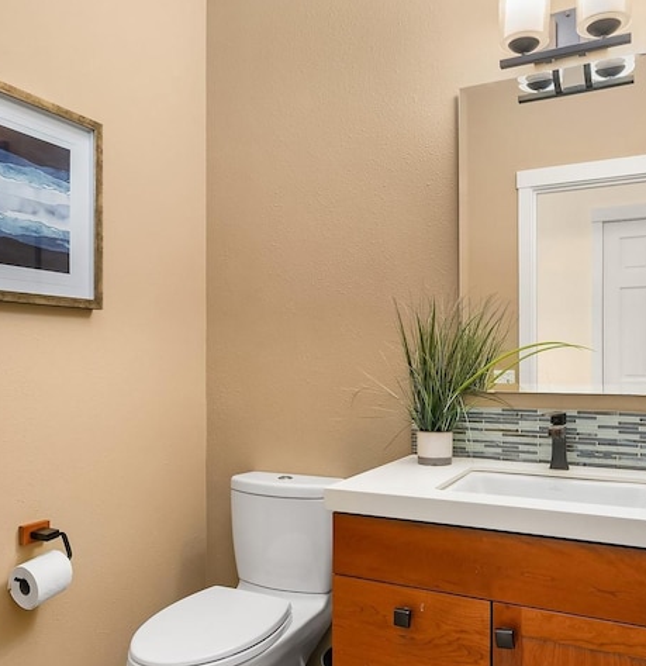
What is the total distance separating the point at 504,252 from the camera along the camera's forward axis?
1.85 meters

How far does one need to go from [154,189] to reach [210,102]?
0.47 m

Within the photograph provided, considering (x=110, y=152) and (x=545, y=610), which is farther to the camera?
(x=110, y=152)

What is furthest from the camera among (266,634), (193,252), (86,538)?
(193,252)

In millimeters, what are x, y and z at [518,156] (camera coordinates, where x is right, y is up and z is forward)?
(582, 522, 1838)

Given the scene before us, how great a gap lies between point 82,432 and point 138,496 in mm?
323

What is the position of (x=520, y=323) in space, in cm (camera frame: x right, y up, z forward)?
(59, 3, 183)

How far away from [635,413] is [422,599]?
0.79 m

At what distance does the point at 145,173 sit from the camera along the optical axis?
2.18 meters

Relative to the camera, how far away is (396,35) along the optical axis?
6.75ft

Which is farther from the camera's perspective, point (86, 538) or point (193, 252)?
point (193, 252)

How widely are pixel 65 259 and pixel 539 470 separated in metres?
1.47

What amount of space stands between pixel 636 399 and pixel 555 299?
0.35m

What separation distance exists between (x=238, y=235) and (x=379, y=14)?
895 millimetres

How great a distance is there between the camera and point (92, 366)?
1968 millimetres

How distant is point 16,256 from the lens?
5.70ft

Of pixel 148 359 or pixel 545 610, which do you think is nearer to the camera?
pixel 545 610

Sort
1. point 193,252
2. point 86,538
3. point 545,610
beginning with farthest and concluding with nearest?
point 193,252 > point 86,538 > point 545,610

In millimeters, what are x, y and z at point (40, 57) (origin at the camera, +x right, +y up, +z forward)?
(-789, 772, 1828)

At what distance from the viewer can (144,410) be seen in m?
2.15

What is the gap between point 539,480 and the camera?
1.62 m

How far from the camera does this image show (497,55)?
1887mm

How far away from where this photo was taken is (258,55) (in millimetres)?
2335
